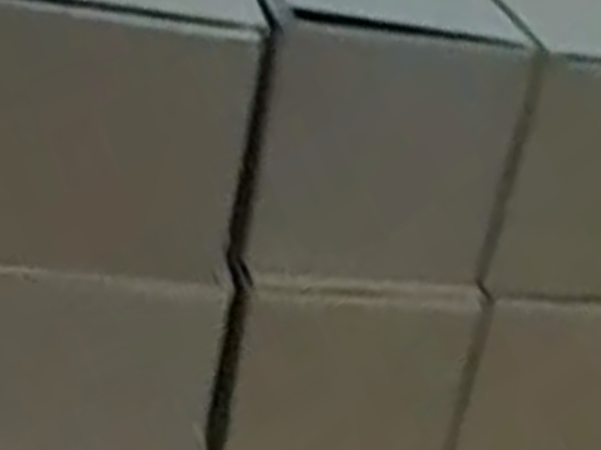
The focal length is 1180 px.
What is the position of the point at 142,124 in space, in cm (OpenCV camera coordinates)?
(-5.9, -3.7, 43.6)

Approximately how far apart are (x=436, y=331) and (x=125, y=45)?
6.22 inches

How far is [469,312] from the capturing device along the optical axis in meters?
0.447

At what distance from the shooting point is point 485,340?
454 mm

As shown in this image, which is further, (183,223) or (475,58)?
(183,223)

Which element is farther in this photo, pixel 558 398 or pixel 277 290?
pixel 558 398

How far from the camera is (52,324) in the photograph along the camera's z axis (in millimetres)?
419

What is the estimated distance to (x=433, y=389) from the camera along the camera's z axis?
0.461 meters

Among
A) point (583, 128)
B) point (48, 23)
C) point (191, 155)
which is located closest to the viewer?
point (48, 23)

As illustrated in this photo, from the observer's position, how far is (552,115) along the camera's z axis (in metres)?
0.408

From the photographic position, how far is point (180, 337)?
43.0 cm

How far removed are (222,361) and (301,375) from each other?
0.100 feet

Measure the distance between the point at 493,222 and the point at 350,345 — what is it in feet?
0.230

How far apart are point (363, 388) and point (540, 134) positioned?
119mm

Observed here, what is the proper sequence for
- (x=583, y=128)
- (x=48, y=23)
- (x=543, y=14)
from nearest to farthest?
(x=48, y=23) → (x=583, y=128) → (x=543, y=14)

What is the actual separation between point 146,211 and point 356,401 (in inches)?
4.51

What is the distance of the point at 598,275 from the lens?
444 mm

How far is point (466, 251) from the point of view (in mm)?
453

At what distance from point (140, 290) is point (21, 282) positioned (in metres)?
0.041

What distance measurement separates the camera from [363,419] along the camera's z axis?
460 mm

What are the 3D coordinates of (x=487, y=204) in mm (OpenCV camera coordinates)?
(71, -8, 447)

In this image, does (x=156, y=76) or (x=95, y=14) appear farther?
(x=156, y=76)

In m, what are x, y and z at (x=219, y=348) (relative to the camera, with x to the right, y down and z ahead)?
(-0.030, 0.046, 0.434)
